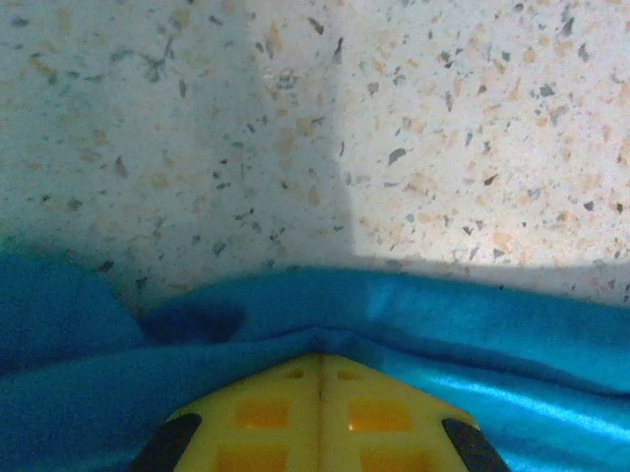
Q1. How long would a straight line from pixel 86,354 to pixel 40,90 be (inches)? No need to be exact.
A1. 2 in

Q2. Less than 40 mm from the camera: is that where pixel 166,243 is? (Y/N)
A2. N

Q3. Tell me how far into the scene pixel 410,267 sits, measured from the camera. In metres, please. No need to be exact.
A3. 0.09 m

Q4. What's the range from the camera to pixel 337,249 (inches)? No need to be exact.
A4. 3 in

